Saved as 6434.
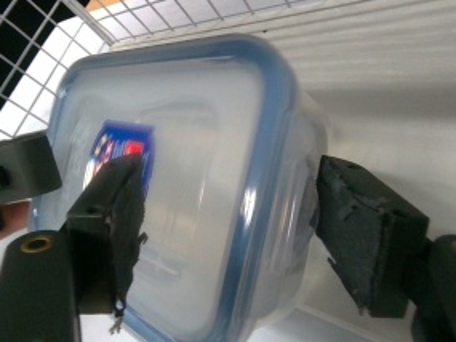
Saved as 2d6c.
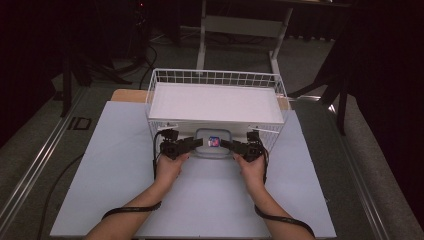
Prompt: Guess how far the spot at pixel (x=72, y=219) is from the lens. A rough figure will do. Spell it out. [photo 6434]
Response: sixty-five millimetres

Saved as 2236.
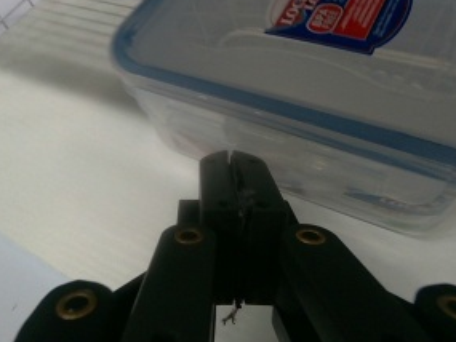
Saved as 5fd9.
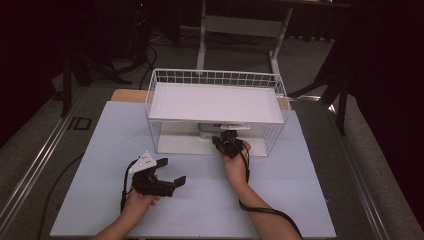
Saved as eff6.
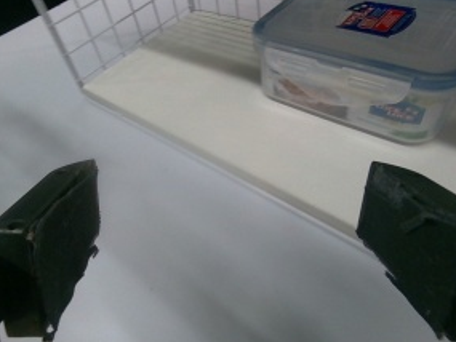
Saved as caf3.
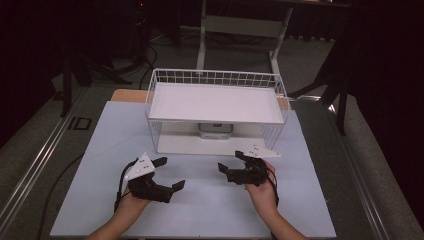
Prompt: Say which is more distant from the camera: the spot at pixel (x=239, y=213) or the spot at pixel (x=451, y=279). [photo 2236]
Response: the spot at pixel (x=451, y=279)

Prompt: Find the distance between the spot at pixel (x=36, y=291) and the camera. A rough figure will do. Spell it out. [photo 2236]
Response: one hundred thirty-five millimetres

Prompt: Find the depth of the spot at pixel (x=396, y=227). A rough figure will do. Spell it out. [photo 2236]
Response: one hundred nineteen millimetres

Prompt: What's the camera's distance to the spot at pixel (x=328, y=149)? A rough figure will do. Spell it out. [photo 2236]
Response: eighty-eight millimetres

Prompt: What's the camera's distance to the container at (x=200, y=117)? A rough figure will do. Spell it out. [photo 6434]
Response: eighty-five millimetres

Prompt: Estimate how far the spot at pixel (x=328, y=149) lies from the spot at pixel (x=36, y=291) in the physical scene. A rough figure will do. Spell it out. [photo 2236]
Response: one hundred twenty-six millimetres

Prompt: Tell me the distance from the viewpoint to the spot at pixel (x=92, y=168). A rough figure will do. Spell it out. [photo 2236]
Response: one hundred forty-eight millimetres

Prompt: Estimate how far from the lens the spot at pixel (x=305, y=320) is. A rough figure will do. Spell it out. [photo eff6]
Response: one hundred sixty-six millimetres

